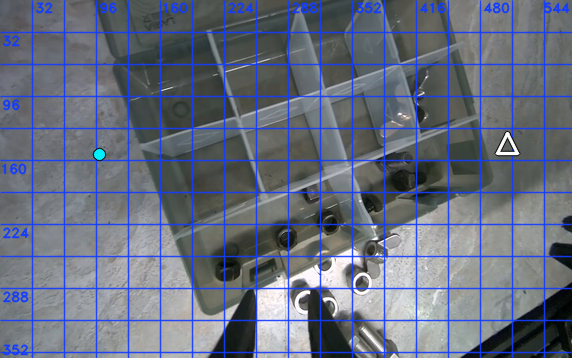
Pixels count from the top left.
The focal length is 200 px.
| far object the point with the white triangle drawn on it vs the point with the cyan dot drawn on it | The point with the white triangle drawn on it. |
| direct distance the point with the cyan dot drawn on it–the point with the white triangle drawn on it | 47.5 cm. |
